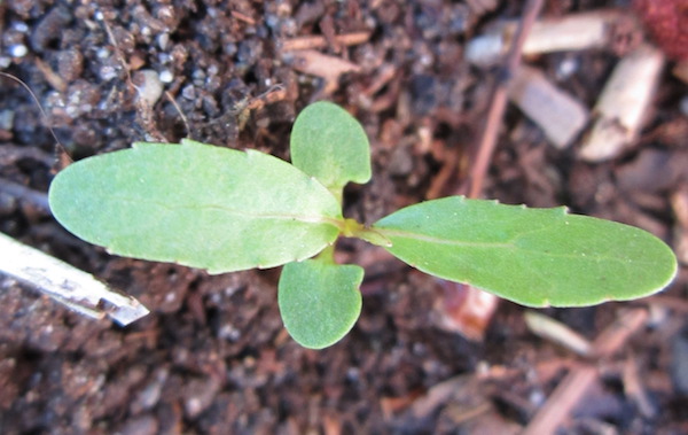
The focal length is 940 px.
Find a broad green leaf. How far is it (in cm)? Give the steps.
Location: (529, 251)
Endpoints: (373, 226), (675, 272)
Apparent size = √((675 - 373)² + (272 - 226)²) = 305 px
Physical size ≈ 2.2 cm
Depth = focal length · physical size / apparent size = 940 · 2.2 / 305 = 6.8 cm
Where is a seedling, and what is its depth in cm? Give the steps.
Location: (311, 222)
Endpoints: (54, 189), (673, 272)
Apparent size = √((673 - 54)² + (272 - 189)²) = 625 px
Physical size ≈ 4.5 cm
Depth = focal length · physical size / apparent size = 940 · 4.5 / 625 = 6.8 cm
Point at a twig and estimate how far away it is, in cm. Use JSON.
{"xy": [323, 41], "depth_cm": 8.1}
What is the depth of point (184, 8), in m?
0.07
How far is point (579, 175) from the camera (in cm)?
9.0
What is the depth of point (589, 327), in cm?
9.1
